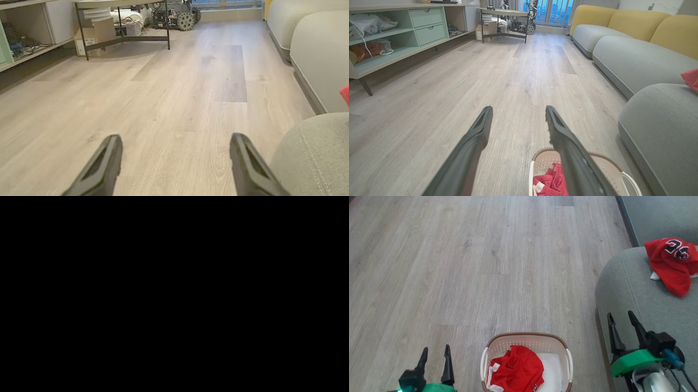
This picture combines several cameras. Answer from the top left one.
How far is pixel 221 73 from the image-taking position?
181.3 cm

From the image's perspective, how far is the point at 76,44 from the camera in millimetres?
2446

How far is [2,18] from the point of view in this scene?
84.36 inches

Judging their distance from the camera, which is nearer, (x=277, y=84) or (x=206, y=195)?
(x=206, y=195)

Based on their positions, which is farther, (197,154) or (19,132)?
(19,132)

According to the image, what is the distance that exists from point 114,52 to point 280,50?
144.2cm

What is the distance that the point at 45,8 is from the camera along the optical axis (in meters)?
2.094

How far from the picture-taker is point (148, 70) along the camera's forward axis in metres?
1.979

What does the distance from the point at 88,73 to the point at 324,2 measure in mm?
1690

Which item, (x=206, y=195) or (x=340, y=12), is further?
(x=340, y=12)

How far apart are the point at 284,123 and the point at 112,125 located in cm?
75.5

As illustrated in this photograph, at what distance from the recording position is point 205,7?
3970mm

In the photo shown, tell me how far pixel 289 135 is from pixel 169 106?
91.9 centimetres

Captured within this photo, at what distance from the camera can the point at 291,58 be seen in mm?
1664

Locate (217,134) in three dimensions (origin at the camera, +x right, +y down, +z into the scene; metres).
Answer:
(0.177, 0.151, 1.134)

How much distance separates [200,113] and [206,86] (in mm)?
346

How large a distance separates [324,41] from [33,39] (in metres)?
2.083

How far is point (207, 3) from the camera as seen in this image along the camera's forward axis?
3.963 m

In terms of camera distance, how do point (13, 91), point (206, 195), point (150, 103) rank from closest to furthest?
1. point (206, 195)
2. point (150, 103)
3. point (13, 91)

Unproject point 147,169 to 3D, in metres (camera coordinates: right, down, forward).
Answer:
(-0.092, 0.250, 0.958)

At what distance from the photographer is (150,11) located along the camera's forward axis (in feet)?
11.963

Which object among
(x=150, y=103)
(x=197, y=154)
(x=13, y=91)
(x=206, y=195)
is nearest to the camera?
(x=206, y=195)

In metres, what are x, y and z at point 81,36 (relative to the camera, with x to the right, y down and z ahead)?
(-0.810, -0.530, 2.418)
